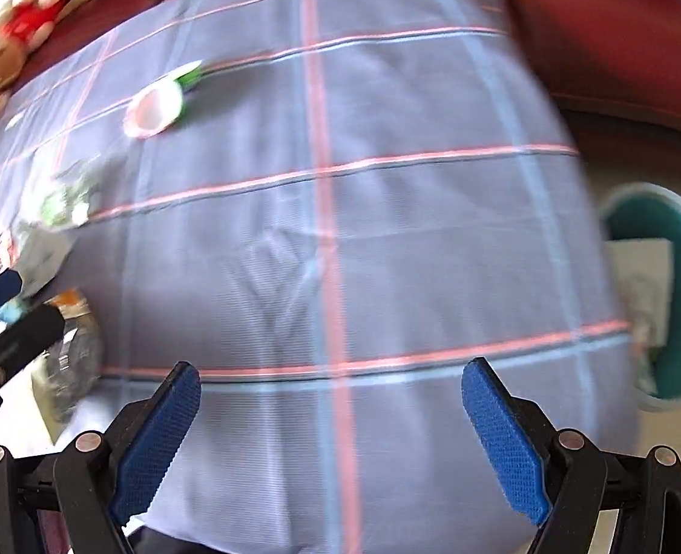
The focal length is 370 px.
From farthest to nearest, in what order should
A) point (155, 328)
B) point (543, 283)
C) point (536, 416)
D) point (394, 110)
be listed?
point (394, 110), point (155, 328), point (543, 283), point (536, 416)

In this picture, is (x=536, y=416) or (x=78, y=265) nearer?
(x=536, y=416)

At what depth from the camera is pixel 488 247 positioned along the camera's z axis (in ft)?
0.80

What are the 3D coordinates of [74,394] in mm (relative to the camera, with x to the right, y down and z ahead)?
(-198, 89, 217)

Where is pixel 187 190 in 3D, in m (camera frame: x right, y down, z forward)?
(-0.133, -0.076, 0.301)

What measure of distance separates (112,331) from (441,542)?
0.981ft

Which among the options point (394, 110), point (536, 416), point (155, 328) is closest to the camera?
point (536, 416)

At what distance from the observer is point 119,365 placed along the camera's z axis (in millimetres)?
261

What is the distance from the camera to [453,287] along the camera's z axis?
0.24m

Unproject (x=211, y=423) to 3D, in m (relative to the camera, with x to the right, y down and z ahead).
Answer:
(-0.090, 0.104, 0.237)

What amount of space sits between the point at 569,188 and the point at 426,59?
0.18 meters

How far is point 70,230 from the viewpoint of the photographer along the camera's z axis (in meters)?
0.32

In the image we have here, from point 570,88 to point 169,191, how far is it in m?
0.56

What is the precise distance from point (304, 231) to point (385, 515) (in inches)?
8.09

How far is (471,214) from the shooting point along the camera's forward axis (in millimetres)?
253

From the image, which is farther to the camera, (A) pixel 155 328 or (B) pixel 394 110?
(B) pixel 394 110

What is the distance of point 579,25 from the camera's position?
398mm

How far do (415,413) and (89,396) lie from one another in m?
0.27

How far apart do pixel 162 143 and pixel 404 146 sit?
234 mm

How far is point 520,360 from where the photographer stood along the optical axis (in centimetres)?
21.9

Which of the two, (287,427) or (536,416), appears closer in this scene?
(536,416)

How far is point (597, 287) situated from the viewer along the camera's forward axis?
8.74 inches

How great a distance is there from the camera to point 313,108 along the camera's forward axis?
12.04 inches
